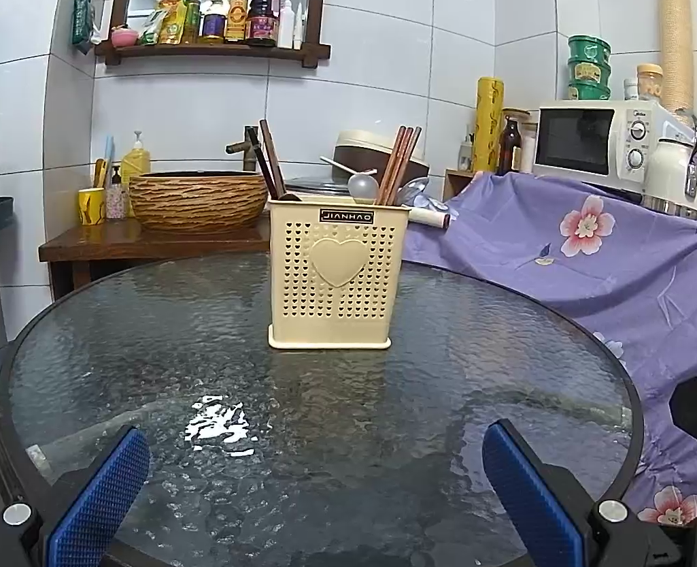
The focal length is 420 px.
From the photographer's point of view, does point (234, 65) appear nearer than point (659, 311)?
No

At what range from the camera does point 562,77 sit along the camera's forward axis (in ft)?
3.807

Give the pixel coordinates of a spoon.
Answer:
(361, 184)

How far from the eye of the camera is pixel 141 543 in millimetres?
178

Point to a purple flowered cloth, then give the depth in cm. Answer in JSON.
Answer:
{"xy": [623, 283], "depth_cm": 72.2}

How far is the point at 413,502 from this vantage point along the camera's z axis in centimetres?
24.2

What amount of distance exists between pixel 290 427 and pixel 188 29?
1.275m

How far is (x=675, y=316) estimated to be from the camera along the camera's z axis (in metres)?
0.613

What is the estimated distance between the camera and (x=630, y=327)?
689 millimetres

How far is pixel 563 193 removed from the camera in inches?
39.04

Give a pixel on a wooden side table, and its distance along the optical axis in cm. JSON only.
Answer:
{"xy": [155, 242], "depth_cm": 88.7}

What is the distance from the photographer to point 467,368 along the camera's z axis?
0.434 meters

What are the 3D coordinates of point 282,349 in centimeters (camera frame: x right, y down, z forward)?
(-7.1, 7.1, 44.2)

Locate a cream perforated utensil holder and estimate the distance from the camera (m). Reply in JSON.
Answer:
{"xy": [332, 283], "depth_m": 0.425}

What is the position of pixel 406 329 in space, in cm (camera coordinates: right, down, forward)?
(7.4, 5.8, 52.7)

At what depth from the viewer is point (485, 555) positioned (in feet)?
0.645

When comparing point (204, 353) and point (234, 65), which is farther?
point (234, 65)

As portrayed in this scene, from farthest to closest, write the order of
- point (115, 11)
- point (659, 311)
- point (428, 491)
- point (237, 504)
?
point (115, 11)
point (659, 311)
point (428, 491)
point (237, 504)

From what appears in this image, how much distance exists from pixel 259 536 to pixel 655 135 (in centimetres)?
109.4

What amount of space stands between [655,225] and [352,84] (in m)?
1.074

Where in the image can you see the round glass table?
(317, 440)

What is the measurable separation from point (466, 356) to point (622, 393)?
196 millimetres

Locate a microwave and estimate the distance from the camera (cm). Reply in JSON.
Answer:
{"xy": [597, 139], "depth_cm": 95.1}
